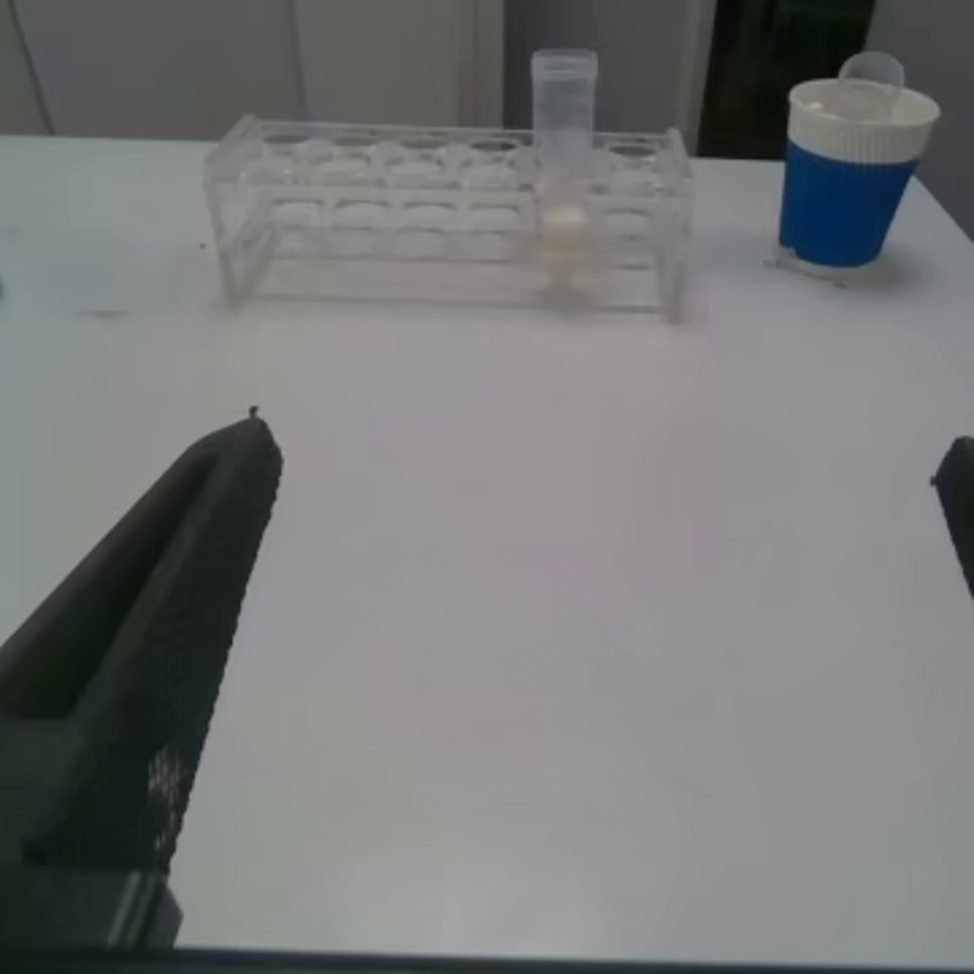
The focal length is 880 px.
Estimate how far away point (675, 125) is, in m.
1.16
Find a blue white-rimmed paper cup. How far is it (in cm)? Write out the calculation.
Pixel: (850, 158)
Edges: (787, 173), (908, 183)
Apparent size = √((908 - 787)² + (183 - 173)²) = 121 px
True size ≈ 6.4 cm
Depth = focal length · true size / apparent size = 880 · 6.4 / 121 = 46.5 cm
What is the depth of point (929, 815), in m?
0.25
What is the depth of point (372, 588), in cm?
30.8
